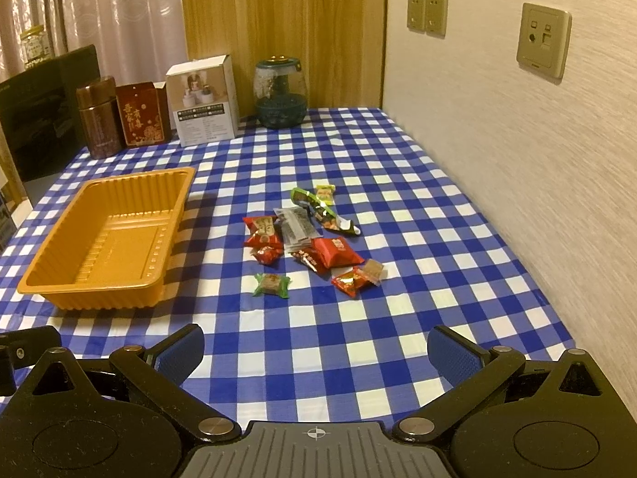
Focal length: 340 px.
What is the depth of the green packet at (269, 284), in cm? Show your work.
Physical size ~ 3.4 cm
Edges: (258, 284), (287, 286)
Size in the image = sqrt((287 - 258)**2 + (286 - 284)**2) = 29 px
Depth = focal length * physical size / size in the image = 340 * 3.4 / 29 = 39.9 cm
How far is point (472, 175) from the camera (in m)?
0.53
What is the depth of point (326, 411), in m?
0.28
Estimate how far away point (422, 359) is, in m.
0.32
